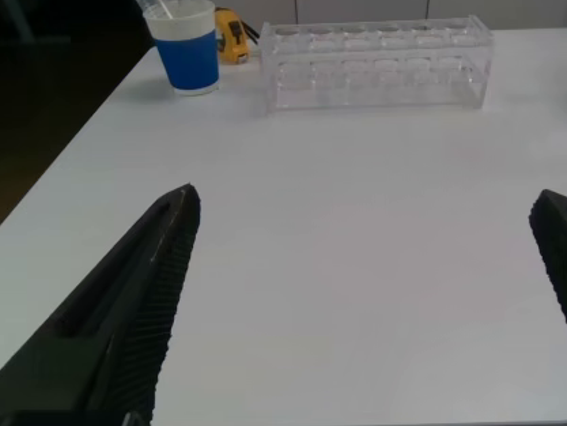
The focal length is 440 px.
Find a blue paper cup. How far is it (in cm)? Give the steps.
Location: (185, 34)
Edge pixels: (160, 54), (215, 42)
Span in pixels = √((215 - 160)² + (54 - 42)²) = 56 px
Physical span ≈ 6.2 cm
Depth = focal length · physical span / span in pixels = 440 · 6.2 / 56 = 48.7 cm
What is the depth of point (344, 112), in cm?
47.5
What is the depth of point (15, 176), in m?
1.785
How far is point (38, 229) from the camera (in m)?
0.349
